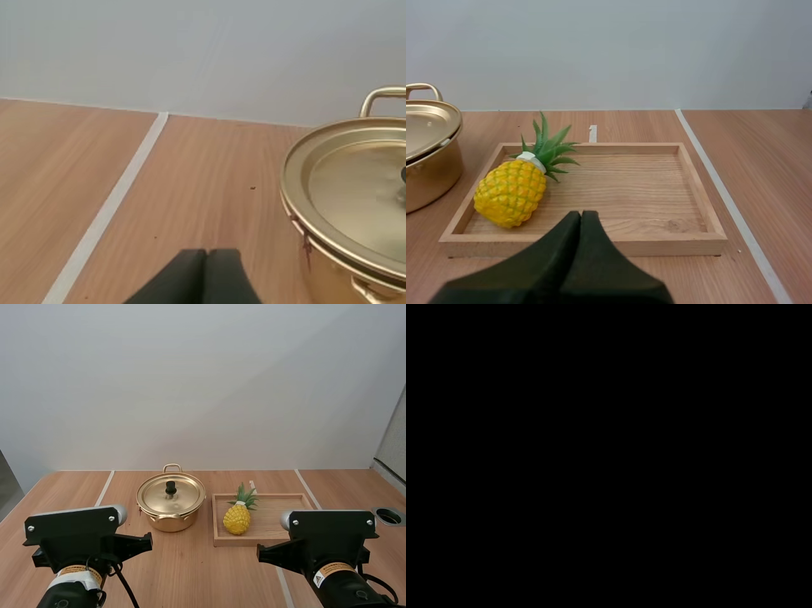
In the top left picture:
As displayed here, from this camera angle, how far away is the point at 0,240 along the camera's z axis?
1.151 ft

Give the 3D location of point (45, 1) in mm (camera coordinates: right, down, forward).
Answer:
(-148, -143, 484)

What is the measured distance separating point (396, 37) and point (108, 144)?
0.283 m

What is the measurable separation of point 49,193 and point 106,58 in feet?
0.541

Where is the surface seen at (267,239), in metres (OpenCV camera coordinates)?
(0.046, 0.063, 0.345)

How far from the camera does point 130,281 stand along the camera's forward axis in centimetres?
31.5

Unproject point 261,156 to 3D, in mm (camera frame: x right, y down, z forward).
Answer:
(54, 4, 446)

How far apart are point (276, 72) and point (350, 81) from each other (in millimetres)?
72

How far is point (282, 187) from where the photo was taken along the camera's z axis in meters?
0.271

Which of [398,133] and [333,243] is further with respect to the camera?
[398,133]

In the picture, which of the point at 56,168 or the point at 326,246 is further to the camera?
the point at 56,168

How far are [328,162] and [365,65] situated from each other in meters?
0.183

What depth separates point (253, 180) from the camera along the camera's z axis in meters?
0.411

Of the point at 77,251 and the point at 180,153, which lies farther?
the point at 180,153

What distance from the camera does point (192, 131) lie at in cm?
48.9

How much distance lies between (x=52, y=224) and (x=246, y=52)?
0.233 m

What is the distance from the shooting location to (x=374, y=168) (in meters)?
0.290

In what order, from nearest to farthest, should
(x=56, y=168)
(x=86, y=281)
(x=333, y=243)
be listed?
(x=333, y=243) → (x=86, y=281) → (x=56, y=168)

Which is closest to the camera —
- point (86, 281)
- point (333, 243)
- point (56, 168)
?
point (333, 243)

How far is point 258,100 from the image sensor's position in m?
0.488

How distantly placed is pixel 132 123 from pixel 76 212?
14.7 centimetres

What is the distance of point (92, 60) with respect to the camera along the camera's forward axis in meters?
0.506

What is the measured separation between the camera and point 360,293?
0.230m
